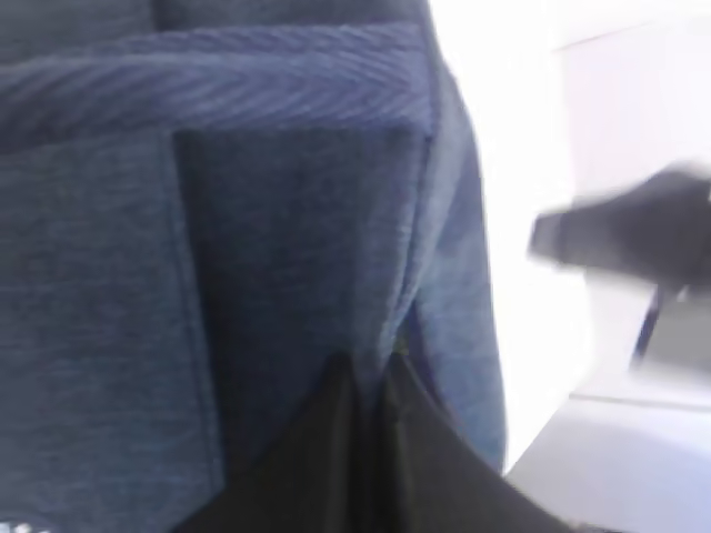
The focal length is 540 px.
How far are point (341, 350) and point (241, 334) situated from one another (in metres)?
0.027

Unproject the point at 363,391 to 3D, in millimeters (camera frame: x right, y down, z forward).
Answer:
(2, 27, 102)

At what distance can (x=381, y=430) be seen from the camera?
0.308ft

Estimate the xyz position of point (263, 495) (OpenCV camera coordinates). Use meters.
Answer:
(-0.011, 0.031, 0.068)

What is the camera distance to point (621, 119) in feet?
2.829

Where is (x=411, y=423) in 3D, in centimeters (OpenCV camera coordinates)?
(0.9, 2.8, 8.8)

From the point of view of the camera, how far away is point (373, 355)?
11.4 cm

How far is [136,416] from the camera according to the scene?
0.124 meters

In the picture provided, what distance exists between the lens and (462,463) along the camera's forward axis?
77 millimetres

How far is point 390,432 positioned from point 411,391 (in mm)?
13

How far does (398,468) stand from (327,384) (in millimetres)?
27

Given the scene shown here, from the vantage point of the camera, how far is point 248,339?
13.2 centimetres

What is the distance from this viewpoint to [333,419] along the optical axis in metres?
0.089

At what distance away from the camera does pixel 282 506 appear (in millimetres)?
66

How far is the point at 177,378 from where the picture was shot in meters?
0.125
